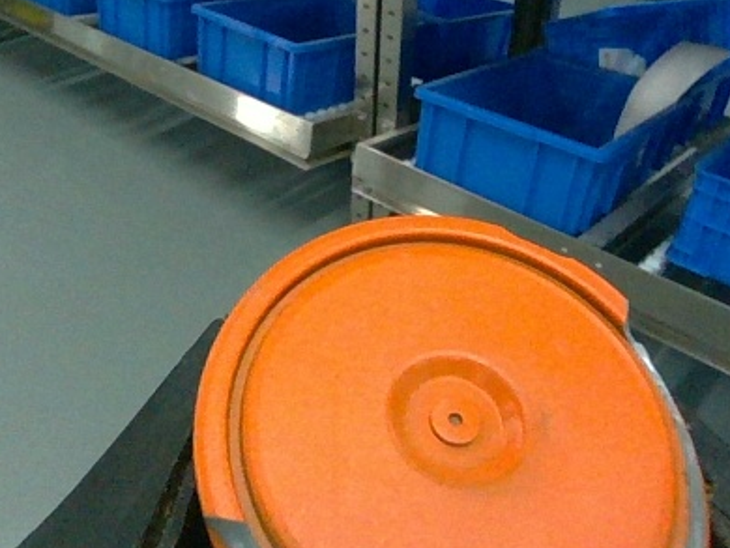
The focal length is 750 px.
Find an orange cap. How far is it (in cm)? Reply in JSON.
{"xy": [433, 416], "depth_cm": 6.7}
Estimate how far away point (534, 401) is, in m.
0.069
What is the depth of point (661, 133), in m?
1.424
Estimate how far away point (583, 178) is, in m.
1.199
